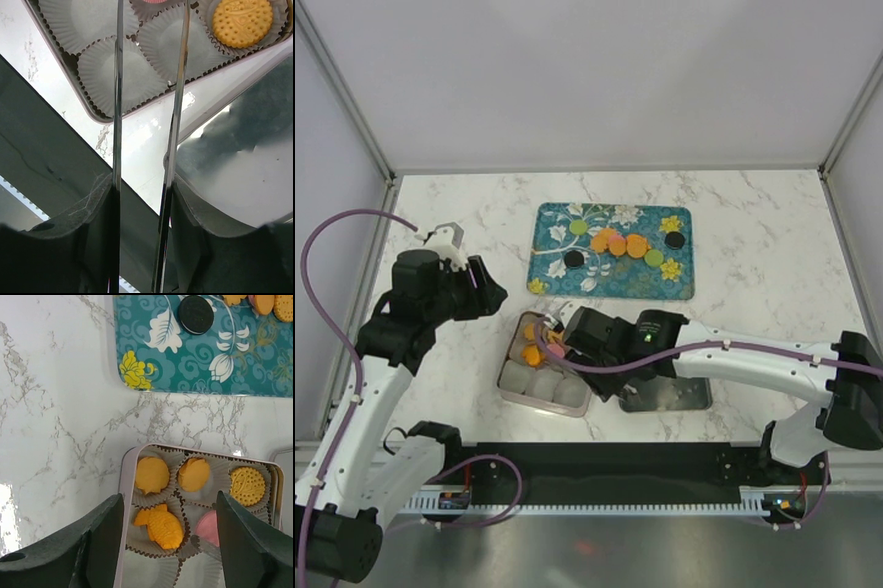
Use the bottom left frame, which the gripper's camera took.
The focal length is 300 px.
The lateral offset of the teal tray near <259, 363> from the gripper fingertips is 122 millimeters right.
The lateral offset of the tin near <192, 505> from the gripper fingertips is 25 millimeters right.
